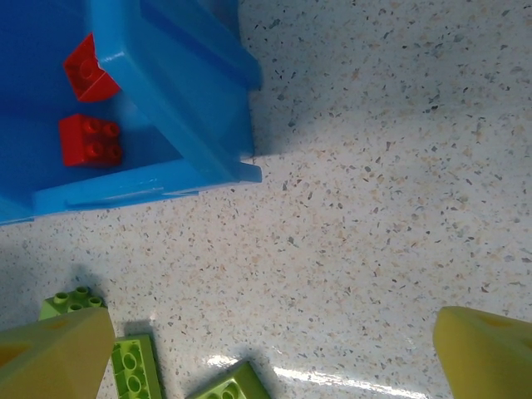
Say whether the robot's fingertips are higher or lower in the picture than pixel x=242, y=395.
higher
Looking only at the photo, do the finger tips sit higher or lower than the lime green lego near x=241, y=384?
higher
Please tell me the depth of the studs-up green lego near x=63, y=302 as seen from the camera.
0.235 metres
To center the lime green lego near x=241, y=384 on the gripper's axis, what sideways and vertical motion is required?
left: 0.017 metres / down: 0.108 metres
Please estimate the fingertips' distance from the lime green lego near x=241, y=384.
0.122 metres
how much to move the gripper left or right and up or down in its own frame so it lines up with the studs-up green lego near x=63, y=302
left: 0.151 metres / down: 0.098 metres
